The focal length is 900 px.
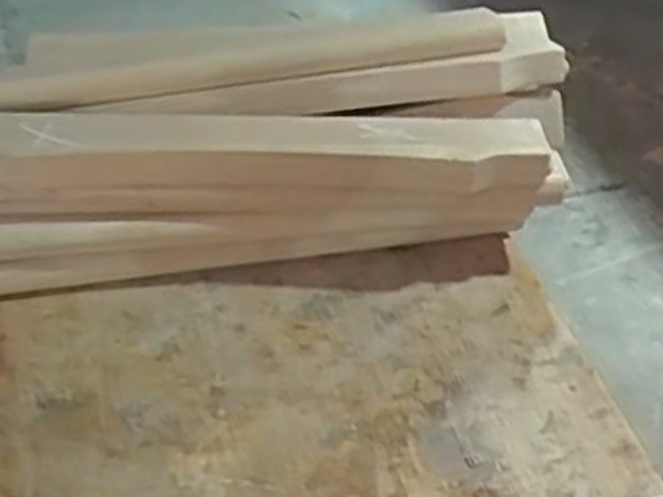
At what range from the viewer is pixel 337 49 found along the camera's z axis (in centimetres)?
80.3

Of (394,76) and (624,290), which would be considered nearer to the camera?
(394,76)

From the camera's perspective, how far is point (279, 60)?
2.601 ft

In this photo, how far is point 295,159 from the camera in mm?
715

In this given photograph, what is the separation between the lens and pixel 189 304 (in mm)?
748

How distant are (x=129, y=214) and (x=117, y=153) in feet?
0.173

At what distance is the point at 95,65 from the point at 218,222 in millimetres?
196

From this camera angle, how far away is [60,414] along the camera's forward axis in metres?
0.656

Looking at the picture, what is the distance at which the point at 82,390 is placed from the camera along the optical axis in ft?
2.211

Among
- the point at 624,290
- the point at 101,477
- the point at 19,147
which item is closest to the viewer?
the point at 101,477

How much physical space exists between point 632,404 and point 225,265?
396mm

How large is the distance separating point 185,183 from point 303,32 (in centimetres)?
20.7

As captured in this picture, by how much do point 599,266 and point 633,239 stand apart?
0.069 metres

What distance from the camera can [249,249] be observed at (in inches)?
29.92

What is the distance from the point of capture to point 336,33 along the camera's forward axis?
2.718ft

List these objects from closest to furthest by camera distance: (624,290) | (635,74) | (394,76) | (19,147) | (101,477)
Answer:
(101,477) < (19,147) < (394,76) < (624,290) < (635,74)

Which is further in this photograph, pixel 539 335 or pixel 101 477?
pixel 539 335

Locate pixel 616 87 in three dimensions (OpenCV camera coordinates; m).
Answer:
(0.413, -0.234, 1.305)

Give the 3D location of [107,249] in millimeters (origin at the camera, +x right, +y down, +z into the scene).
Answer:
(-182, 1, 741)

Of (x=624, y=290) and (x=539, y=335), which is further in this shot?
(x=624, y=290)

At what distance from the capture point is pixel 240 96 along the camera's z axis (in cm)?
77.8

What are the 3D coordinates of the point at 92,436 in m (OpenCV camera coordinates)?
(-0.169, 0.133, 0.642)

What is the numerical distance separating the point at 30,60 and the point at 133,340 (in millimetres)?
285
